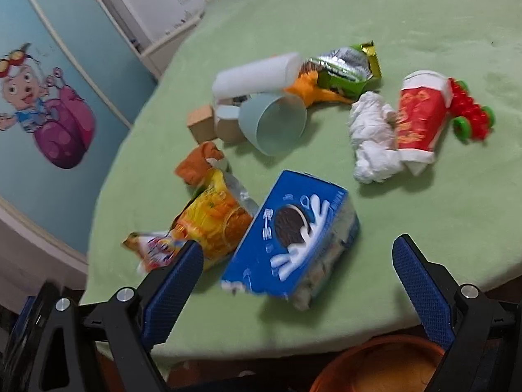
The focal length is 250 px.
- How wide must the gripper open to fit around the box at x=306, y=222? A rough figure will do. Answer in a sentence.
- I'd say 6 cm.
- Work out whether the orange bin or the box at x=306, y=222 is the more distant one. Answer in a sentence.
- The orange bin is further.
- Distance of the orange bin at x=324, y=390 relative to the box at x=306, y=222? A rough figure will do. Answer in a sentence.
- My estimate is 37 cm.
